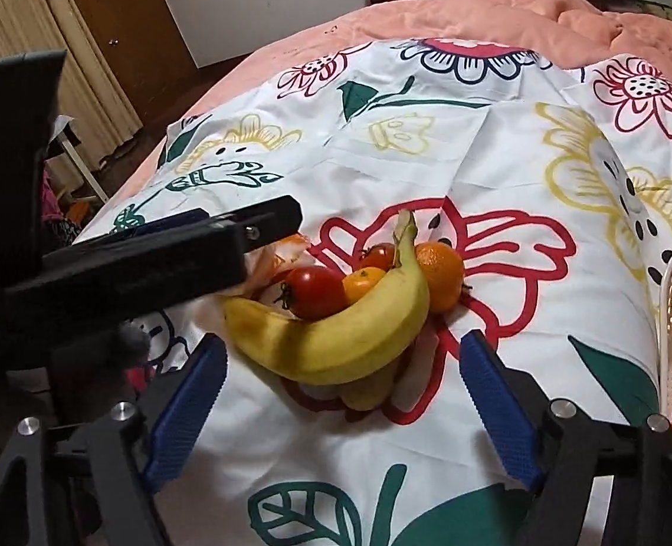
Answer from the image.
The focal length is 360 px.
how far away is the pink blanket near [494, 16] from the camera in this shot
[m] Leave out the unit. 0.602
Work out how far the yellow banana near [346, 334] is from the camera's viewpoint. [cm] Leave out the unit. 15.7
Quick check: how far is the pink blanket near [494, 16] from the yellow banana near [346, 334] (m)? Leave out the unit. 0.818
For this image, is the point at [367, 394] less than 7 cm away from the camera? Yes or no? No
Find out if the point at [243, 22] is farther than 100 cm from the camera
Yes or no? Yes
